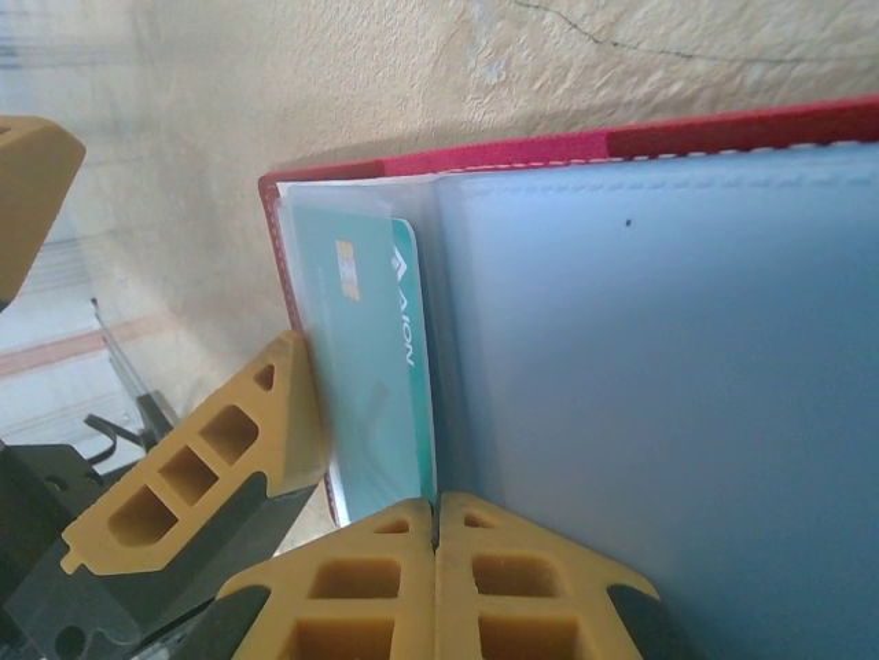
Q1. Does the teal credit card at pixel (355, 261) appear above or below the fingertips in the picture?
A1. Above.

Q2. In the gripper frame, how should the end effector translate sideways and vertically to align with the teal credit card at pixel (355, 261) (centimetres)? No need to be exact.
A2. 2 centimetres to the left, 4 centimetres up.

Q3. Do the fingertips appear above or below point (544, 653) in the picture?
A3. Above.

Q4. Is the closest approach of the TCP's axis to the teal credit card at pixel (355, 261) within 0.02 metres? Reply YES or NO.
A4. NO.

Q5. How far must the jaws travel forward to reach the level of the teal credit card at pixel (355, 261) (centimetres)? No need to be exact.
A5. 3 centimetres.

